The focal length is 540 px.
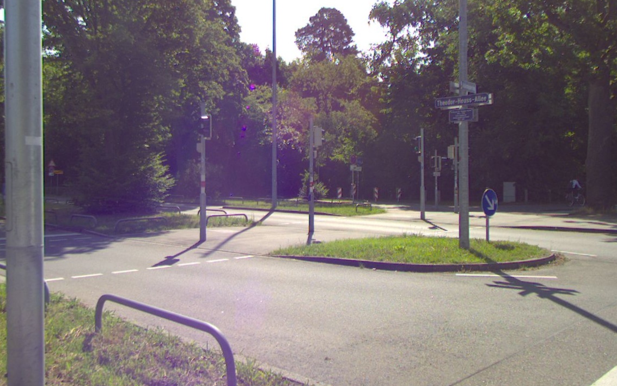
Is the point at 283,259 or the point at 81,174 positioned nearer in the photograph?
the point at 283,259

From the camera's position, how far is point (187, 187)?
4278 centimetres

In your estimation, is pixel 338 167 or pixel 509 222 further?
pixel 338 167

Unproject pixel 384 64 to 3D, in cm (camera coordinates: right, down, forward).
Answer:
(691, -1154, 5150)

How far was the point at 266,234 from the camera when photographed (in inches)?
593

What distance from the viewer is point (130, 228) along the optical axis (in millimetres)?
15882

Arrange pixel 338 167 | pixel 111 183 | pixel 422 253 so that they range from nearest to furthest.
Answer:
1. pixel 422 253
2. pixel 111 183
3. pixel 338 167

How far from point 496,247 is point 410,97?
34.3 m

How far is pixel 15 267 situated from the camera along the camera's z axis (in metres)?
9.09

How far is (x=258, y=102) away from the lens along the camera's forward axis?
170ft

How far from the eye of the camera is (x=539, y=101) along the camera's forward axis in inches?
1488

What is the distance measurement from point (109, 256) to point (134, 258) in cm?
63

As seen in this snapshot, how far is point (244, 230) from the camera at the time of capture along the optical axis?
16415 millimetres

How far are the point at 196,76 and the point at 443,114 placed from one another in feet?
106

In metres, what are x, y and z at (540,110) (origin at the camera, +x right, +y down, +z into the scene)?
(14.69, -5.15, 37.03)

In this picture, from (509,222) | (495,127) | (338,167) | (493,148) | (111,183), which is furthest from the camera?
(338,167)

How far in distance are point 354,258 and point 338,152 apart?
40.7 metres

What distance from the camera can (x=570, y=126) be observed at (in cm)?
3815

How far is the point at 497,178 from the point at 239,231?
28.3 metres

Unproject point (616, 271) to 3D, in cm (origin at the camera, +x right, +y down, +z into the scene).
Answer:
(482, 117, 942)

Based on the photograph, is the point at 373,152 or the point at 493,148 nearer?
the point at 493,148

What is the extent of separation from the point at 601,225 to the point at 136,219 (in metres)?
14.8

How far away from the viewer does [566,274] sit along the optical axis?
909cm
